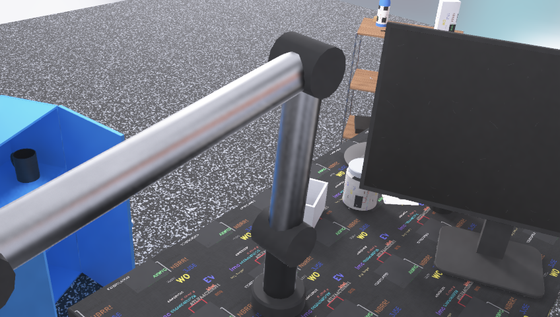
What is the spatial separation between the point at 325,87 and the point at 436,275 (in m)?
0.547

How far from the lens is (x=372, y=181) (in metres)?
1.203

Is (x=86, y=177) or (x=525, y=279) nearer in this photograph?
(x=86, y=177)

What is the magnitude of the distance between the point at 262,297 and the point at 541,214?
57.9 cm

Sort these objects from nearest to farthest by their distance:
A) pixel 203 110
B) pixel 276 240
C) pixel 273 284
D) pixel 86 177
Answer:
1. pixel 86 177
2. pixel 203 110
3. pixel 276 240
4. pixel 273 284

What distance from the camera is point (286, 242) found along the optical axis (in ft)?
3.040

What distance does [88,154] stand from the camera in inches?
77.17

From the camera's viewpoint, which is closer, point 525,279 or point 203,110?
point 203,110

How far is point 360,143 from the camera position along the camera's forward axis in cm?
159.7

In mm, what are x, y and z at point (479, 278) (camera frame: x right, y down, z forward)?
(408, 246, 1139)

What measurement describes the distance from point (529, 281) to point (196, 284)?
678mm

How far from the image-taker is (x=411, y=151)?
1.140 meters

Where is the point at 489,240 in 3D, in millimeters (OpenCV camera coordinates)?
(447, 174, 1185)

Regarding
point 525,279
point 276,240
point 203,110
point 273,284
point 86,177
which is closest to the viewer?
point 86,177

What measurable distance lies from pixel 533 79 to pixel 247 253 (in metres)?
0.649

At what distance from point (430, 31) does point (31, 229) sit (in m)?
0.762

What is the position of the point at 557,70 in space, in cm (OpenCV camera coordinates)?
(48.7, -15.5, 97.4)

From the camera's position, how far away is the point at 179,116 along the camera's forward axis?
680 mm

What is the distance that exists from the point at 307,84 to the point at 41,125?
1521 mm

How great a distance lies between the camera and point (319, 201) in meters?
1.247

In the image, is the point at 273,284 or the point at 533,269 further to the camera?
the point at 533,269

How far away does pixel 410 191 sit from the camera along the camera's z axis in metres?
1.183

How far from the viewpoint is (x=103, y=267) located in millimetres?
2221
